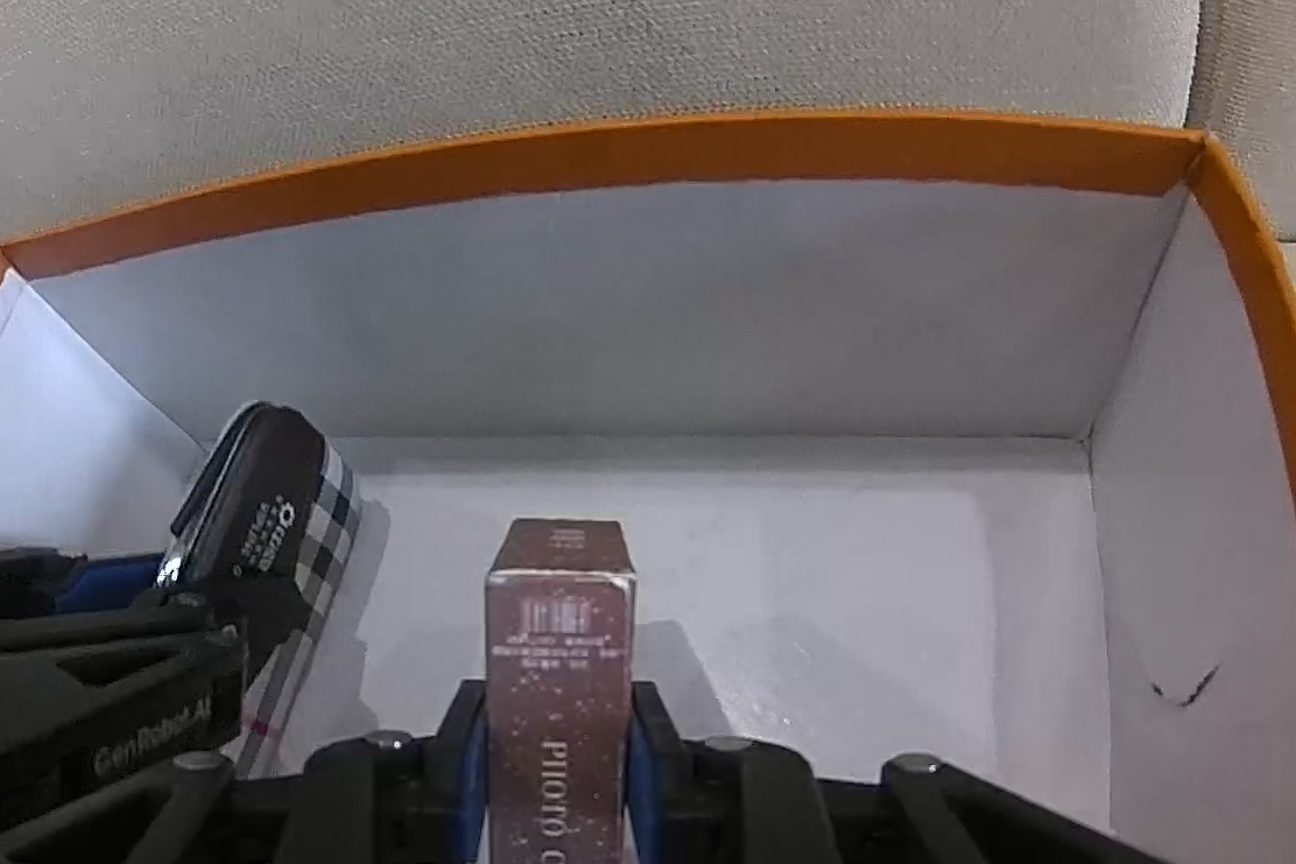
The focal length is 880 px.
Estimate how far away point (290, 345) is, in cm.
20.3
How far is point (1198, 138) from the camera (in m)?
0.108
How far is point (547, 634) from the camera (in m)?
0.114
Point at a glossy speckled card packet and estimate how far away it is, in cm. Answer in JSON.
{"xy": [561, 679], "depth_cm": 11.5}
